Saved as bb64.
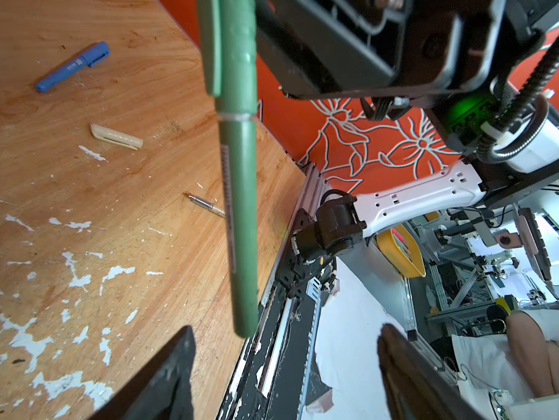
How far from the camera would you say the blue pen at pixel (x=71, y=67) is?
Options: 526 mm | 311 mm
311 mm
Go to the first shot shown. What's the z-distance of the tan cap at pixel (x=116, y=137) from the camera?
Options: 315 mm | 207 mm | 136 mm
315 mm
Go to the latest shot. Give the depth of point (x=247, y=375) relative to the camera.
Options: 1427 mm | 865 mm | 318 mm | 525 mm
318 mm
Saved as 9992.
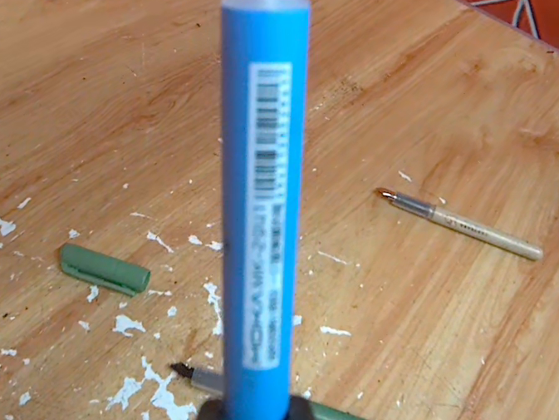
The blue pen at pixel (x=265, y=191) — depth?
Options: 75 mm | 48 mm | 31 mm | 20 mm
75 mm
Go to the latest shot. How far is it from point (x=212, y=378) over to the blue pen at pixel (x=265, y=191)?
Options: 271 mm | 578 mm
271 mm
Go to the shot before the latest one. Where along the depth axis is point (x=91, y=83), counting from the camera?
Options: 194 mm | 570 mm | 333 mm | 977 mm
333 mm
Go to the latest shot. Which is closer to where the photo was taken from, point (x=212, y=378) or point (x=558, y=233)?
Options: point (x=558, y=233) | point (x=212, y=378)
point (x=212, y=378)
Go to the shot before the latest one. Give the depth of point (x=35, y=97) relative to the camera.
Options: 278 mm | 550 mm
278 mm
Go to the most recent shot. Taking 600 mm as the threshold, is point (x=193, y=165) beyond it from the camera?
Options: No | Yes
No
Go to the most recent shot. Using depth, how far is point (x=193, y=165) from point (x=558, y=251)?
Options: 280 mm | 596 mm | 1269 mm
280 mm
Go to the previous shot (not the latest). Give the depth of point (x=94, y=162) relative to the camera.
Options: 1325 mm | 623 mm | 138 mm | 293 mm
293 mm
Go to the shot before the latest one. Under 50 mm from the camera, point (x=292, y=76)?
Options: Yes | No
No
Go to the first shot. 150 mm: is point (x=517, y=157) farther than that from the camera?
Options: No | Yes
Yes
